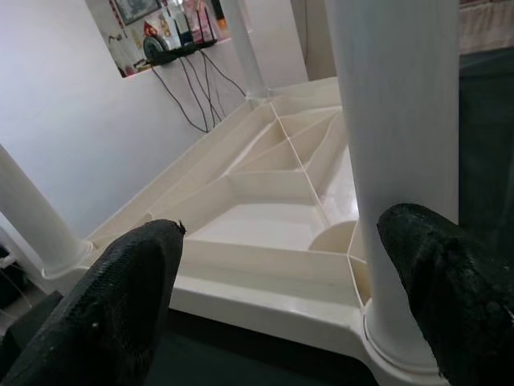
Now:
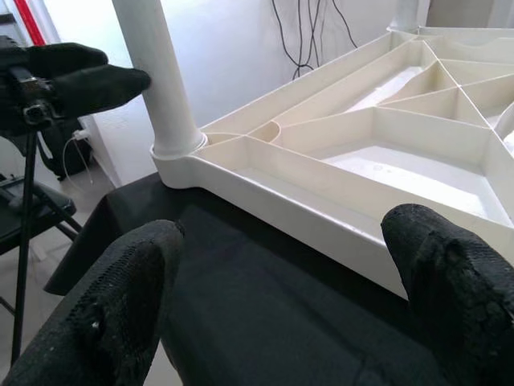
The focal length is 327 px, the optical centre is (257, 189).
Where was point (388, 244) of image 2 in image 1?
on the gripper
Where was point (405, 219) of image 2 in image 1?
on the gripper
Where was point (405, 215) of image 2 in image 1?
on the gripper
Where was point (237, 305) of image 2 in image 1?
out of view
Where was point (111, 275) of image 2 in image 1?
on the gripper
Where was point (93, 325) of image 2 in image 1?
on the gripper
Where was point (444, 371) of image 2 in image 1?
on the gripper
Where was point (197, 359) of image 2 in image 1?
out of view
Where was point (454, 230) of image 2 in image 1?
on the gripper
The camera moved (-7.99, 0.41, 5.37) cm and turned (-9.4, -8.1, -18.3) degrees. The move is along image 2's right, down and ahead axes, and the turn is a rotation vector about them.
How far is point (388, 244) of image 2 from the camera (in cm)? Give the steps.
Same point in image 1: it moves with the camera, so can't triangulate
Depth: about 10.0 cm
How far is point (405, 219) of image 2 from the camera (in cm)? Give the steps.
Same point in image 1: it moves with the camera, so can't triangulate
Depth: about 9.0 cm
